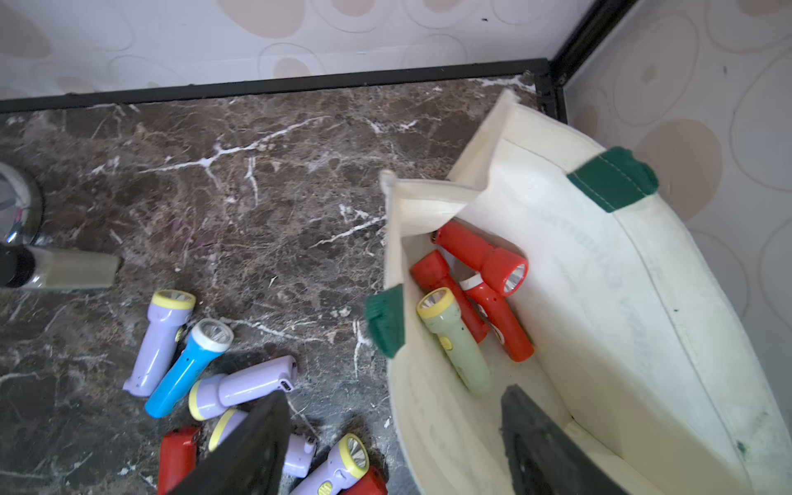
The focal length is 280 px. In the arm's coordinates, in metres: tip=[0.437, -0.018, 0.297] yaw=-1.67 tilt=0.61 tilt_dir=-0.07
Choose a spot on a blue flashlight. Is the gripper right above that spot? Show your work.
Blue flashlight: pixel (210, 337)
Going straight down, the gripper lands at: (398, 356)
Error right in the picture ≈ -0.236 m
Error up in the picture ≈ -0.021 m, after correcting for the viewing angle (in raw pixels, the point is above the landing spot)
Picture right, in the arm's axes = (cos(yaw), sin(yaw)) = (cos(-1.67), sin(-1.67)) = (-0.099, -0.995)
Picture up, in the arm's axes = (-sin(yaw), cos(yaw)) = (0.995, -0.099)
Move = error right · picture right + error up · picture up = -0.236 · (-0.099, -0.995) + (-0.021) · (0.995, -0.099) = (0.002, 0.237) m
Goal = tip + move = (0.437, -0.018) + (0.002, 0.237) = (0.439, 0.219) m
Distance to move = √(0.002² + 0.237²) = 0.237 m
Lined up (within 0.02 m)? 0.237 ≥ 0.02, so no
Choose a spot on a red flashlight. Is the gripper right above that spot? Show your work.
Red flashlight: pixel (501, 267)
Going straight down, the gripper lands at: (398, 356)
Error right in the picture ≈ 0.110 m
Error up in the picture ≈ 0.058 m
Picture right, in the arm's axes = (cos(yaw), sin(yaw)) = (cos(-1.67), sin(-1.67)) = (-0.099, -0.995)
Picture up, in the arm's axes = (-sin(yaw), cos(yaw)) = (0.995, -0.099)
Move = error right · picture right + error up · picture up = 0.110 · (-0.099, -0.995) + 0.058 · (0.995, -0.099) = (0.047, -0.115) m
Goal = tip + move = (0.437, -0.018) + (0.047, -0.115) = (0.484, -0.133) m
Distance to move = √(0.047² + (-0.115)²) = 0.124 m
Lined up (within 0.02 m)? 0.124 ≥ 0.02, so no
